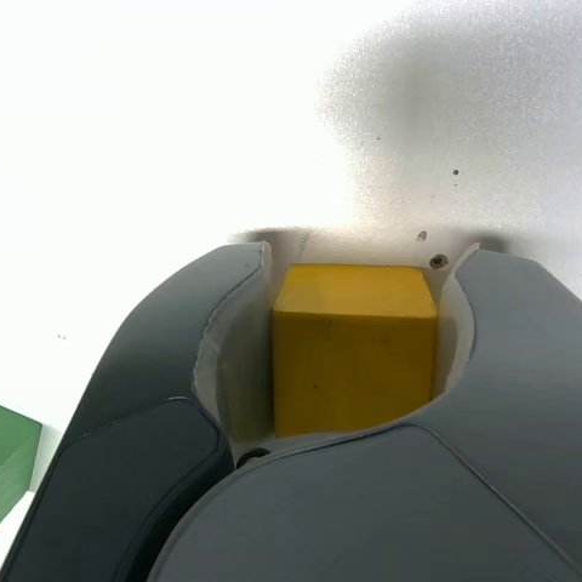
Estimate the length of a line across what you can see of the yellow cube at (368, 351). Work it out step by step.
Actual span ~ 3.9 cm
Opposite edges: (272, 351), (435, 351)
Apparent span = 435 - 272 = 163 px
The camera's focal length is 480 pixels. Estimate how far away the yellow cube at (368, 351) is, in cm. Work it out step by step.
Distance from the camera = focal length * actual span / apparent span = 480 * 3.9 / 163 = 11.5 cm
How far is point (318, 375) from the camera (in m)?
0.117
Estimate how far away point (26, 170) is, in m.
0.156
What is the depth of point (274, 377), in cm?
12.0
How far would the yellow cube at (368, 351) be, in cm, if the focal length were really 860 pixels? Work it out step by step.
Distance from the camera = focal length * actual span / apparent span = 860 * 3.9 / 163 = 20.6 cm
